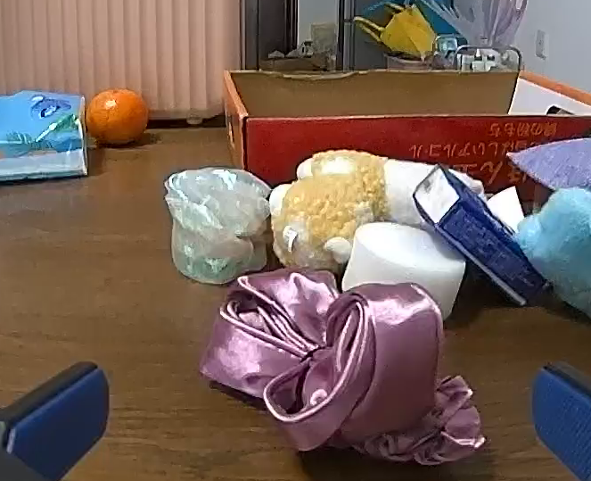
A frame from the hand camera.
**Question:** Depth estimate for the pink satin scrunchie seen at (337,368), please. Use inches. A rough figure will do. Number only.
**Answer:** 8

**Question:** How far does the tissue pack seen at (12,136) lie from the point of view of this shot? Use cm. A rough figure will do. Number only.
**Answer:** 52

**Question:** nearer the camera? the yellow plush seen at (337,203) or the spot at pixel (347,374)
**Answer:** spot at pixel (347,374)

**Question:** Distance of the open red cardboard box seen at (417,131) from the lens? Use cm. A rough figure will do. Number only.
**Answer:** 46

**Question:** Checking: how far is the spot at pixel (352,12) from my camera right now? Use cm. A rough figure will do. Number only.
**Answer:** 316

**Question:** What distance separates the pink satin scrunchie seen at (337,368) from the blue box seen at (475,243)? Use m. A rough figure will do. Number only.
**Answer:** 0.16

